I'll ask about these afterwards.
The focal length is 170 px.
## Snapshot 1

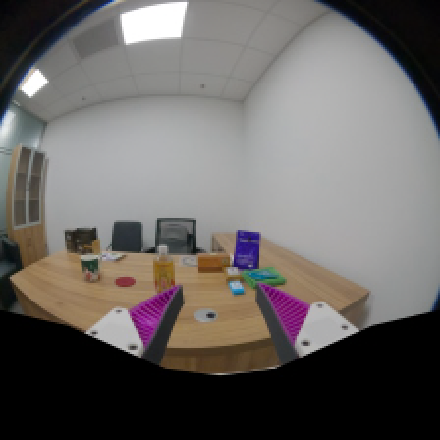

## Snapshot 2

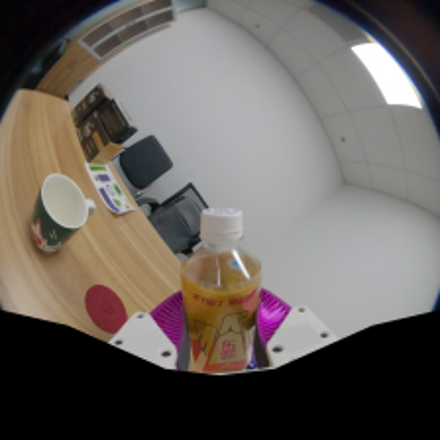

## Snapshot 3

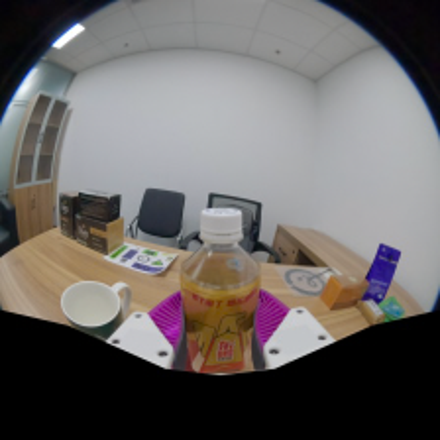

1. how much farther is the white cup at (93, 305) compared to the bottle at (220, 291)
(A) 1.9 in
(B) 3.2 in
B
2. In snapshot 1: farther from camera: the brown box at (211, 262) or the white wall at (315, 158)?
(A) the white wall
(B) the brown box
A
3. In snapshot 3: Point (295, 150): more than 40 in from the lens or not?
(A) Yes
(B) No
A
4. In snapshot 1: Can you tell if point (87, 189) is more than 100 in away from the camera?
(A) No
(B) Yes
A
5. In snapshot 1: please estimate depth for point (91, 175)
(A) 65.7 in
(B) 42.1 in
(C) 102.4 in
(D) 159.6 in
A
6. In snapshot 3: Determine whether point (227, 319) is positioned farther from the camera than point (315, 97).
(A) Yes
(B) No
B
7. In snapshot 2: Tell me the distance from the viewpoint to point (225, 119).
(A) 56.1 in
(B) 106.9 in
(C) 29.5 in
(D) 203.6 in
A
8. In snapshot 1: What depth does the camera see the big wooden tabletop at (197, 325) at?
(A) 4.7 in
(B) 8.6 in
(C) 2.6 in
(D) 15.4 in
D
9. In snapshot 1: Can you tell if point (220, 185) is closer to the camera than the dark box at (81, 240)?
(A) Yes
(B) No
B
